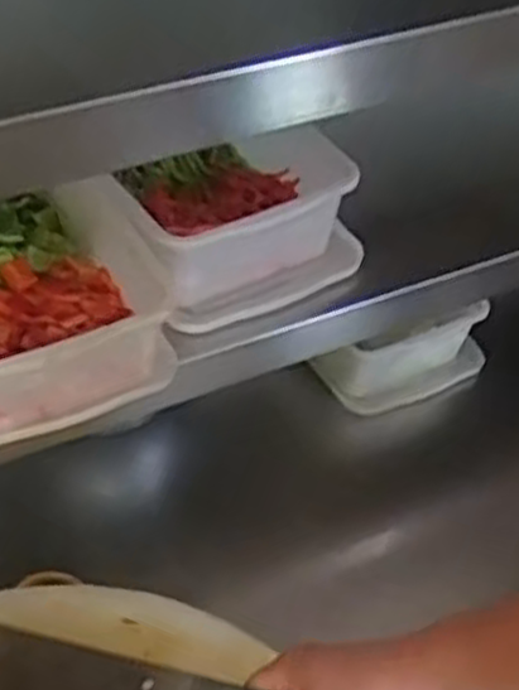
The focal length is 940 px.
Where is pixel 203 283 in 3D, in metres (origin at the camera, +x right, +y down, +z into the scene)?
(-0.041, -0.044, 0.695)

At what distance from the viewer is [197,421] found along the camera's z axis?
968 millimetres

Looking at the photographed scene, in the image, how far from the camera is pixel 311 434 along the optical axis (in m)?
0.988

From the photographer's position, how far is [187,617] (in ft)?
2.305

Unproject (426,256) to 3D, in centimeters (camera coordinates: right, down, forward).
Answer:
(18.9, -9.8, 111.6)

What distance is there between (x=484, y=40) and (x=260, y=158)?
0.180m

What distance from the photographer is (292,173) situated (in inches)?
30.12

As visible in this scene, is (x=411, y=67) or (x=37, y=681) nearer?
(x=37, y=681)

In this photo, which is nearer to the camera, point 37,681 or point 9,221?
point 37,681

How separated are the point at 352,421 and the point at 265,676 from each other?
417 mm

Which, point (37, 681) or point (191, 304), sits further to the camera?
point (191, 304)

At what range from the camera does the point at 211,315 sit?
0.711 metres

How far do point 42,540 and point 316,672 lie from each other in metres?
0.391

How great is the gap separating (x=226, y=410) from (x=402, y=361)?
18.3 cm

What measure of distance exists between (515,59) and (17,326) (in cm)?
42.2

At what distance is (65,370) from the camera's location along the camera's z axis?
59.8 cm

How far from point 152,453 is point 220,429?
7.6cm

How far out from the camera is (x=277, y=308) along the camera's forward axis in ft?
2.389

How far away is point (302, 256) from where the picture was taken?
743 mm

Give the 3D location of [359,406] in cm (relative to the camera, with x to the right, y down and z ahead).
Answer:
(10.2, 6.5, 97.6)

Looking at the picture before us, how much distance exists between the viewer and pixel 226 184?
0.777 metres
